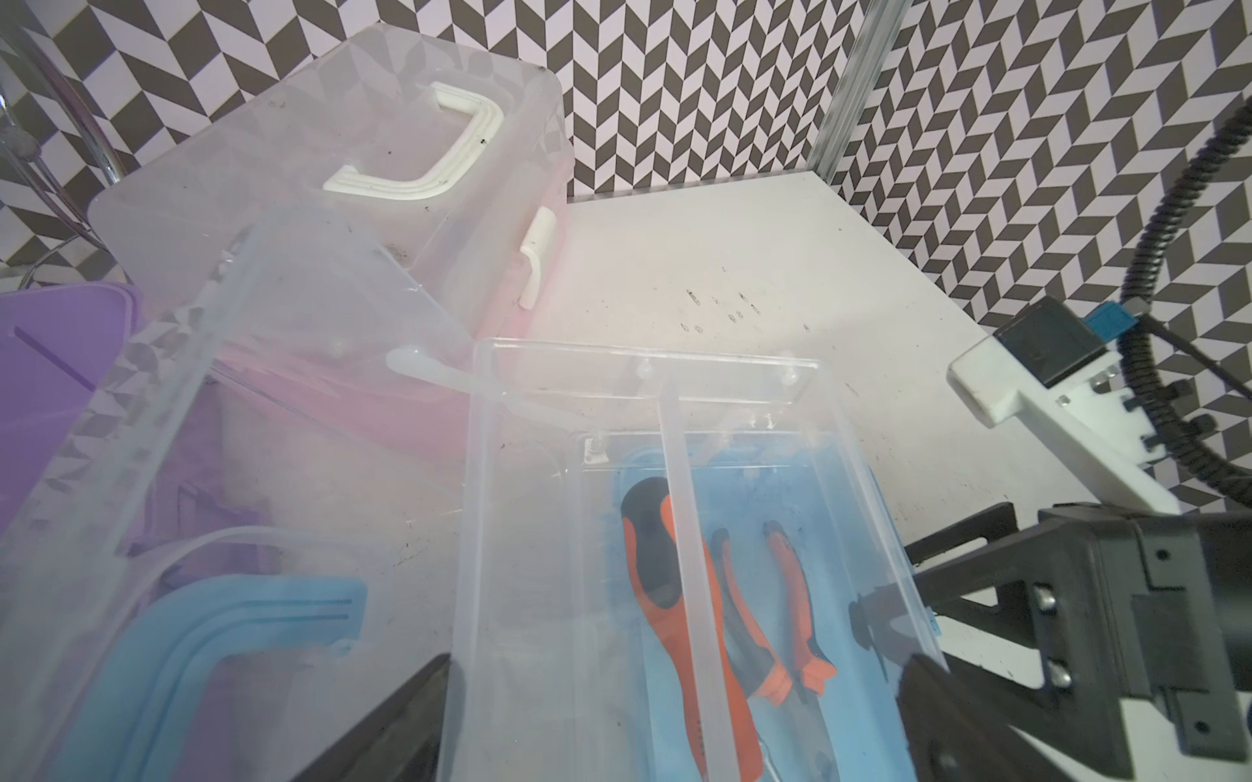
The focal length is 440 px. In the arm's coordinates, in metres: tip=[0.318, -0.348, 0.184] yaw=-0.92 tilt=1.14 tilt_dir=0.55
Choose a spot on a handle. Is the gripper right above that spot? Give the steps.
Handle: at (454, 99)
Going straight down, the gripper lands at: (583, 722)
Error right in the image ≈ -0.123 m
Error up in the image ≈ 0.300 m
Image right, in the arm's axes = (cos(yaw), sin(yaw)) = (cos(-0.92), sin(-0.92)) = (0.606, -0.796)
Image up, in the arm's axes = (-sin(yaw), cos(yaw)) = (0.796, 0.606)
Move = error right × image right + error up × image up = -0.123 × (0.606, -0.796) + 0.300 × (0.796, 0.606) = (0.164, 0.280) m
New position = tip + move = (0.318, -0.348) + (0.164, 0.280) = (0.482, -0.068) m
Distance to move = √(0.164² + 0.280²) = 0.324 m
Lined up (within 0.02 m)? 0.324 ≥ 0.02, so no
